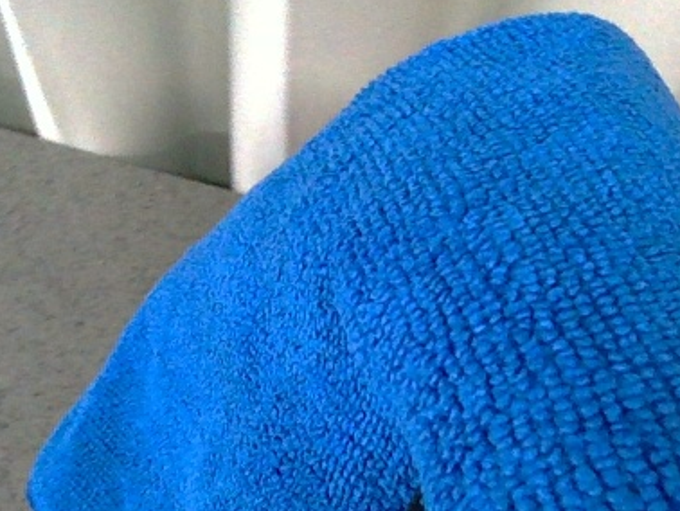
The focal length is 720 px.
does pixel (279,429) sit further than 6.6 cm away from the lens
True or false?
True.

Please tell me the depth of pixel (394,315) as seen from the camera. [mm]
86 mm.

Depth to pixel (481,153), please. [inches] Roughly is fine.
4 in.

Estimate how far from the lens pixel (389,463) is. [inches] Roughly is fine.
4 in.

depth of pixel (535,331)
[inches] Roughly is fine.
3 in.

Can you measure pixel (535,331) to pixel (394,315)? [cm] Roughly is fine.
2 cm.

